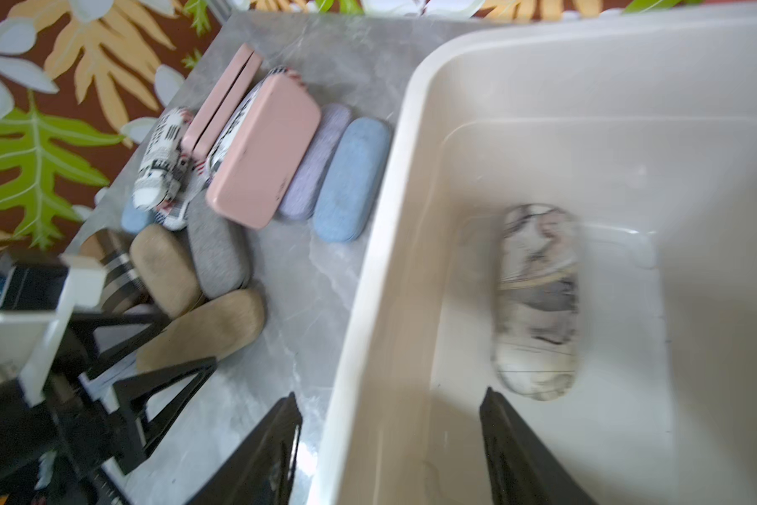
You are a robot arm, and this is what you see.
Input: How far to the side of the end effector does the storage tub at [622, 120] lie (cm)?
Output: Approximately 14.5 cm to the right.
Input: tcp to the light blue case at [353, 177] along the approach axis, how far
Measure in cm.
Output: The light blue case at [353, 177] is 27.8 cm ahead.
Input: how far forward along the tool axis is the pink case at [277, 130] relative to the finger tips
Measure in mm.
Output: 284 mm in the pointing direction.
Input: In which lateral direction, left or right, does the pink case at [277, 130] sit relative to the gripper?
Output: Left, no doubt.
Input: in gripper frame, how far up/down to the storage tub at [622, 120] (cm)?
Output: The gripper's vertical error to the storage tub at [622, 120], expressed in its own frame, is 7.8 cm up.
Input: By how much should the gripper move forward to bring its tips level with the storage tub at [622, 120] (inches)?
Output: Approximately 4.9 in.
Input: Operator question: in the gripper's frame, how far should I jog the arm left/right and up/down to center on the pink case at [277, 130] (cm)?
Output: Aligning the claw with the pink case at [277, 130] in the tool frame takes 12.1 cm to the left and 5.9 cm up.
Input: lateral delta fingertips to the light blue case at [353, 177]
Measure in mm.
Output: My estimate is 36 mm to the left.
